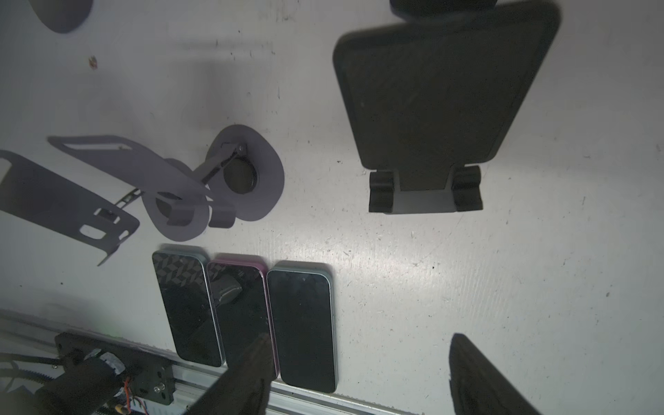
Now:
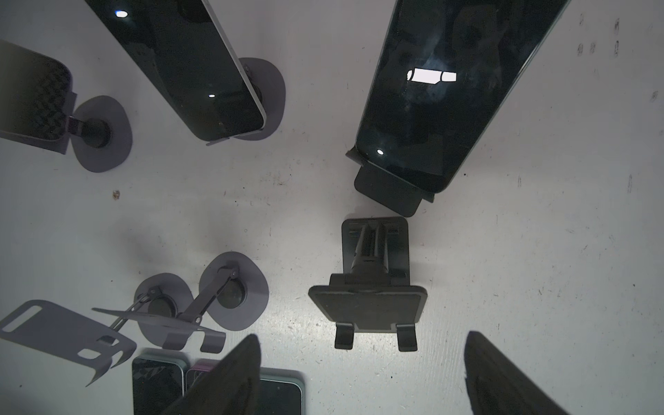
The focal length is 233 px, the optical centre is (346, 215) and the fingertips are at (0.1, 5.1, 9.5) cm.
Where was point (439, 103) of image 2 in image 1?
out of view
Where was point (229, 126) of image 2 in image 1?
out of view
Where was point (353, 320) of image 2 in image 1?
[394, 167]
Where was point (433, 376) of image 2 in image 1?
[485, 265]
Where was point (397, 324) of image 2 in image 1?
[458, 168]
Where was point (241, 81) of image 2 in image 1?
out of view
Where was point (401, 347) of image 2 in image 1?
[459, 207]
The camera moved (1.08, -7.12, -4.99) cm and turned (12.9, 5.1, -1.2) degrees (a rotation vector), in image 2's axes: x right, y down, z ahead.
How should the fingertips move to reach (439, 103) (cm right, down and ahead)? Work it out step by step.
Match in image 1: out of view, so can't triangulate
Depth ≈ 13.6 cm
Right of the camera ≈ 5.4 cm
Down from the camera ≈ -6.1 cm
From the fingertips = (right, down, depth) - fingertips = (5.4, -6.1, 13.6) - (0.1, 5.1, 9.5) = (5.3, -11.2, 4.1) cm
Between the fingers? no
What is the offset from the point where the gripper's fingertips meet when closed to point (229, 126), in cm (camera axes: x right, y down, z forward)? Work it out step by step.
Match in image 1: out of view, so can't triangulate
Depth ≈ 21.4 cm
Right of the camera ≈ -10.8 cm
Down from the camera ≈ -7.7 cm
From the fingertips = (right, down, depth) - fingertips = (-10.8, -7.7, 21.4) - (0.1, 5.1, 9.5) = (-10.9, -12.8, 11.9) cm
Between the fingers? no
